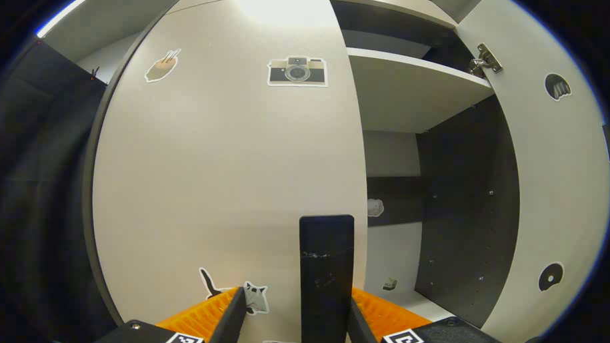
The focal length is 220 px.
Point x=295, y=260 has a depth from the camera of 14.0 centimetres.
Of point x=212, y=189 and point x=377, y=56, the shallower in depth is point x=212, y=189.
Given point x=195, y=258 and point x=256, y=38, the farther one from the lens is point x=256, y=38.
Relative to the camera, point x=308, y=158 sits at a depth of 15.4 centimetres.
